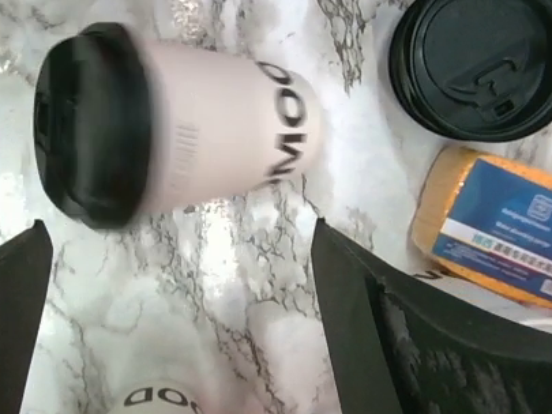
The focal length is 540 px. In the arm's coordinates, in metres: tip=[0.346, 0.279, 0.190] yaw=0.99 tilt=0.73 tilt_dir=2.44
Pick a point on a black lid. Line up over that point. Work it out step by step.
Black lid: pixel (487, 46)
Where the gripper would land: (160, 163)
Gap right in the picture ≈ 0.178 m
Gap up in the picture ≈ 0.064 m
Picture right, in the arm's axes = (cos(yaw), sin(yaw)) = (cos(0.99), sin(0.99)) = (0.549, 0.836)
Picture up, in the arm's axes = (-sin(yaw), cos(yaw)) = (-0.836, 0.549)
Move = gap right × picture right + gap up × picture up = 0.178 × (0.549, 0.836) + 0.064 × (-0.836, 0.549) = (0.044, 0.184) m
Target = tip + move = (0.346, 0.279) + (0.044, 0.184) = (0.390, 0.463) m
Length of the move = √(0.044² + 0.184²) = 0.189 m
Lined up before the move (within 0.02 m)? 0.189 ≥ 0.02, so no
